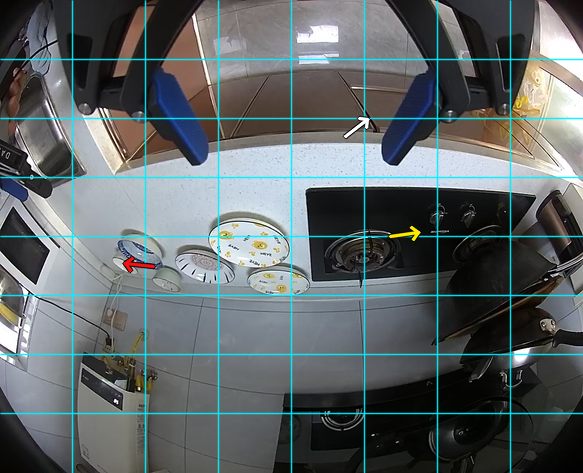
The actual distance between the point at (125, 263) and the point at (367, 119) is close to 980 millimetres.
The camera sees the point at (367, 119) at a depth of 436 millimetres.
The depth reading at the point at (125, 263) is 718 millimetres.
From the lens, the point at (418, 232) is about 519 millimetres away.
